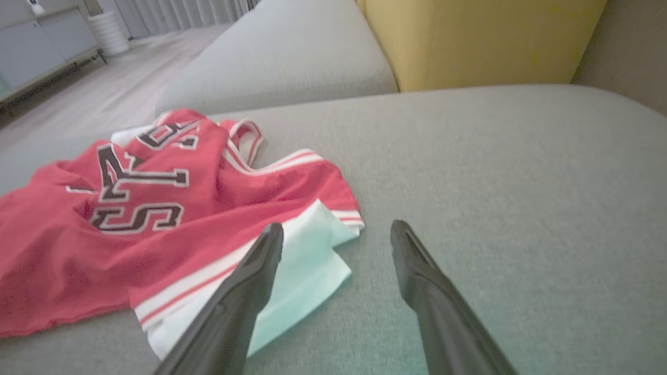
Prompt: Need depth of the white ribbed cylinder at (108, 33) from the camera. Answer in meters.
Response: ~2.654 meters

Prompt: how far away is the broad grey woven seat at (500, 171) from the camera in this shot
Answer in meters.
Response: ~0.239 meters

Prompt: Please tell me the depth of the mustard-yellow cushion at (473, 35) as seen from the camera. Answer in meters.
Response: ~0.453 meters

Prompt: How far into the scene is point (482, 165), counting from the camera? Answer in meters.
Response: ~0.247 meters

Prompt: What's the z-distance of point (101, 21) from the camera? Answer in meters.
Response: ~2.586 meters

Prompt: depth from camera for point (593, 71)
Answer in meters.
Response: ~0.472 meters

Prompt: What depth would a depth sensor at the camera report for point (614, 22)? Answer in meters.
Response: ~0.423 meters

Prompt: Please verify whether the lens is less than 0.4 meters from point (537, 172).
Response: Yes

